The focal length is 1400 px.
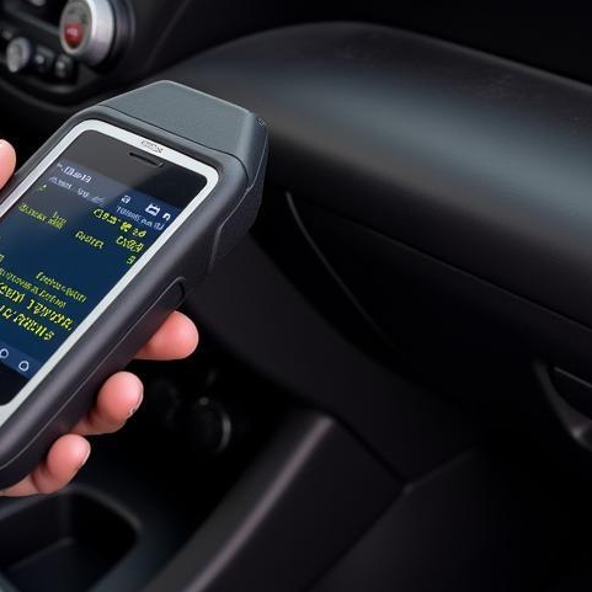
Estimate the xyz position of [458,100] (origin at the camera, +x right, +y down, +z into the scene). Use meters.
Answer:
(0.11, -0.13, 0.91)

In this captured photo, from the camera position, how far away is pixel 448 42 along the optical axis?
98 centimetres

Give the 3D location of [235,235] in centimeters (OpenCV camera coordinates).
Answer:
(-3, -3, 80)

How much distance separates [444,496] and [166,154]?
0.58 metres

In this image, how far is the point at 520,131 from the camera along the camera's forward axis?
86cm

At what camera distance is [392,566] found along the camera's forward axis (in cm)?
128

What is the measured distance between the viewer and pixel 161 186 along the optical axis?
798 millimetres

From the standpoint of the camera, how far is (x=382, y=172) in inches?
34.6

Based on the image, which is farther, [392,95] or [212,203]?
[392,95]

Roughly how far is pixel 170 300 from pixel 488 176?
21cm

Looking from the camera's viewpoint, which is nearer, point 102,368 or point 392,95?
point 102,368

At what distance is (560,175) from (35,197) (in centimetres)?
31

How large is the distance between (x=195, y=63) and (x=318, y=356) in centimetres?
26

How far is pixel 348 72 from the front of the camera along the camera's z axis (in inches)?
38.4

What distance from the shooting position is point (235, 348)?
1122 millimetres

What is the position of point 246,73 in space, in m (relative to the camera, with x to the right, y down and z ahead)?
(-0.04, -0.16, 1.01)

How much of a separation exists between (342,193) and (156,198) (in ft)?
0.52

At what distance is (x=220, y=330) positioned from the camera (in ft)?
3.63

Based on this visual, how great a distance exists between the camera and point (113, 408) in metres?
0.77

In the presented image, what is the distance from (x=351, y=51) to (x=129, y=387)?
0.36 meters
